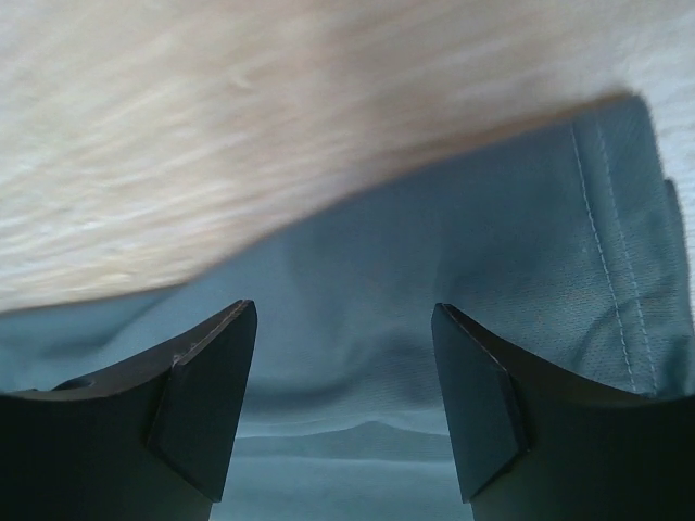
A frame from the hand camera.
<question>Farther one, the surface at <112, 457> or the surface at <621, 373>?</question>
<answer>The surface at <621, 373>.</answer>
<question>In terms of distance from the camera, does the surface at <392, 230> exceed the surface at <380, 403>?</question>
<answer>No.</answer>
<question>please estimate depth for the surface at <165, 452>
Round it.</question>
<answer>Approx. 8 centimeters.</answer>
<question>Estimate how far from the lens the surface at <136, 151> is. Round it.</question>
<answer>Approx. 20 centimeters.</answer>
